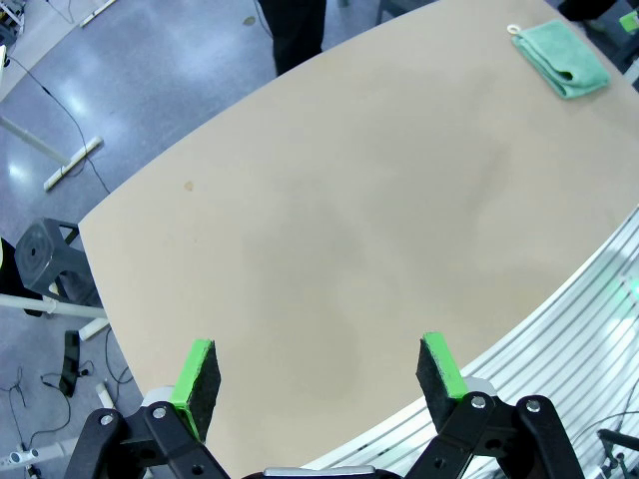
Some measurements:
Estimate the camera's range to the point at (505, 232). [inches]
approx. 20.4 inches
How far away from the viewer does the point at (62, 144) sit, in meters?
approx. 1.830 meters
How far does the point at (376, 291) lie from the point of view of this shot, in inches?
approx. 20.7 inches
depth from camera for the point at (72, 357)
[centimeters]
approx. 144.3 centimeters
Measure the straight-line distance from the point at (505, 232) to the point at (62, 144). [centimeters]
approx. 240.6 centimeters
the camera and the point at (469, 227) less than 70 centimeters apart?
yes
